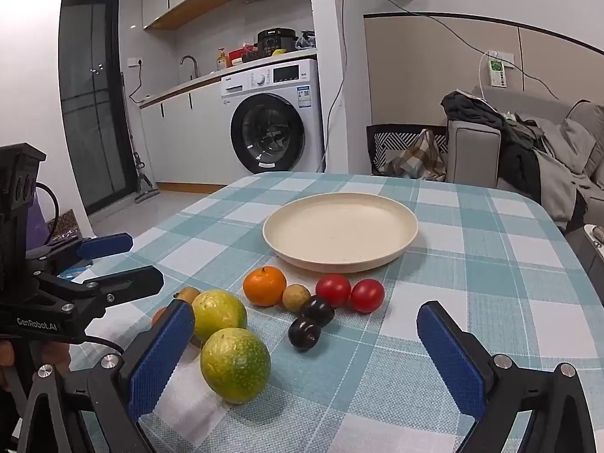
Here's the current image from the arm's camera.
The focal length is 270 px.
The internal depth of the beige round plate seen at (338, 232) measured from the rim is 24 millimetres.
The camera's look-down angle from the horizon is 27 deg.
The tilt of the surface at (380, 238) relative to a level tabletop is 1 deg.
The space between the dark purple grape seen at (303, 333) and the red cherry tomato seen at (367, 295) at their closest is 39 millimetres.
